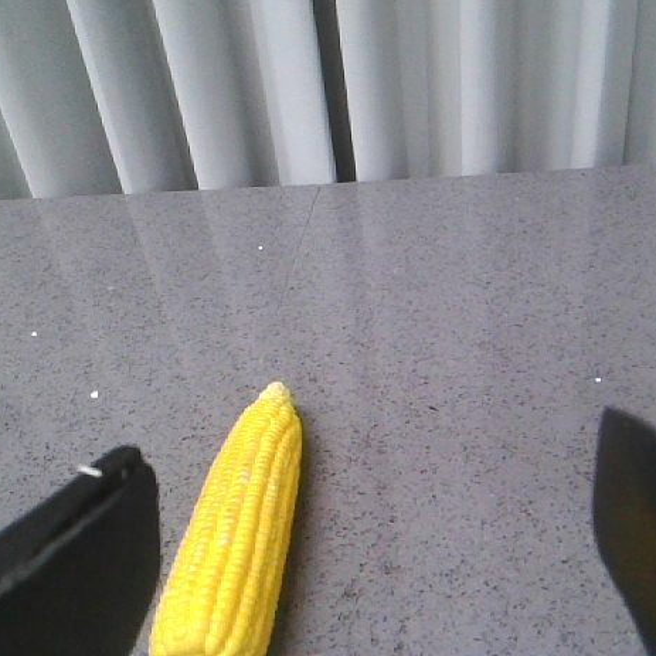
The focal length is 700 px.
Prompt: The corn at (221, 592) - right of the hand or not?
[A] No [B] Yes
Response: A

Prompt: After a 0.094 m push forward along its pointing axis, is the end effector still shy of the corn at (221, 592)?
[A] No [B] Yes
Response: B

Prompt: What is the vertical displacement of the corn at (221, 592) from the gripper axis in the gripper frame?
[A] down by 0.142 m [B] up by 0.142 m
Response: A

